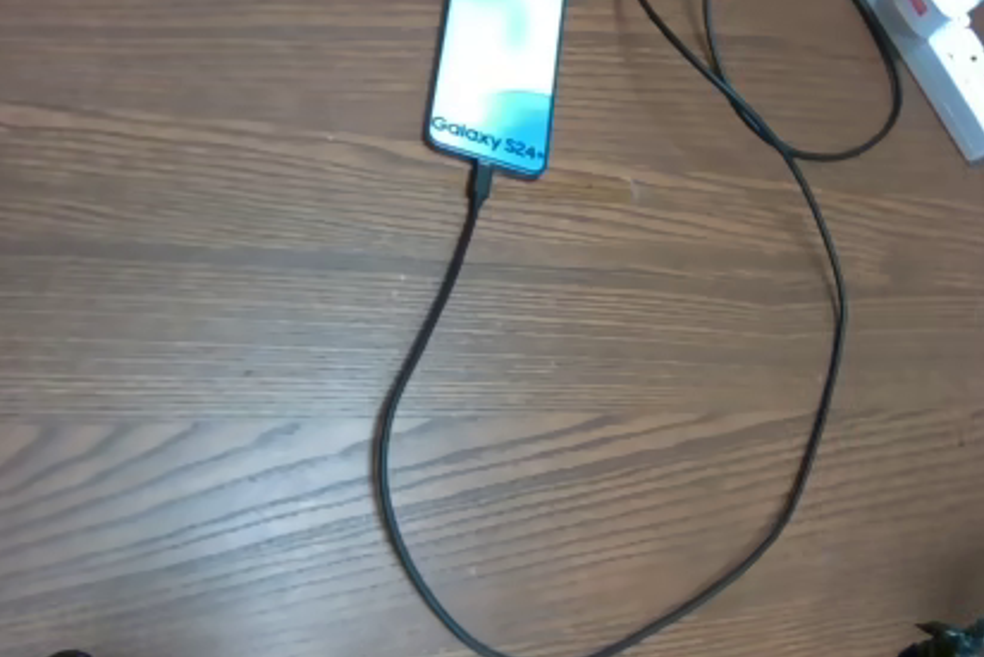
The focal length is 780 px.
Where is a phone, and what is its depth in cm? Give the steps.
Position in the image: (502, 34)
Edges: (438, 70), (554, 83)
Span in pixels = √((554 - 438)² + (83 - 70)²) = 117 px
Real span ≈ 7.4 cm
Distance from the camera = focal length × real span / span in pixels = 780 × 7.4 / 117 = 49.3 cm
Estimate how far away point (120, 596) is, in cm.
34.6
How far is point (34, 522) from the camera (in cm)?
34.0
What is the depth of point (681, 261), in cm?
49.4
